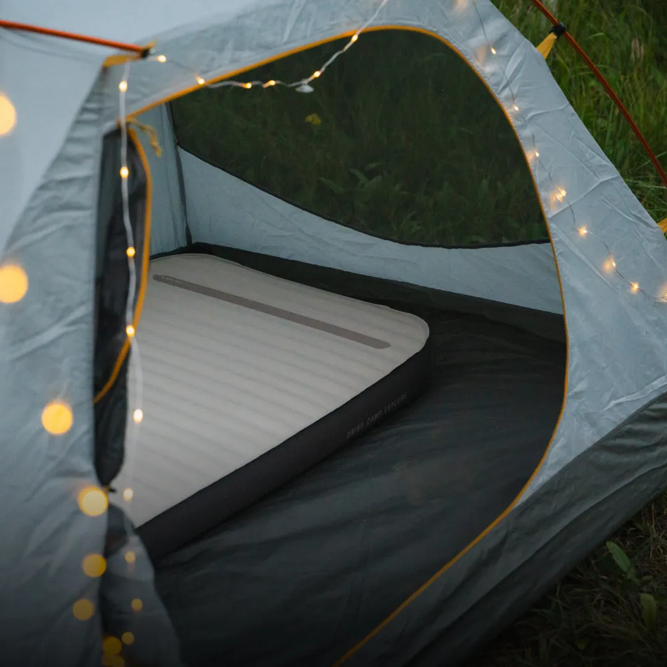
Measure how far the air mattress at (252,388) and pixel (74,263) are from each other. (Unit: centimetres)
84.1cm

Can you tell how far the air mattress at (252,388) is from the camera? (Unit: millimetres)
2875mm

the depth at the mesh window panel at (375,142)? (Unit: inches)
126.8in

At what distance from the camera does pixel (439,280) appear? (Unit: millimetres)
3374mm

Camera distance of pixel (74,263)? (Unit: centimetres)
209.7cm

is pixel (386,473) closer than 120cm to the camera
Nope

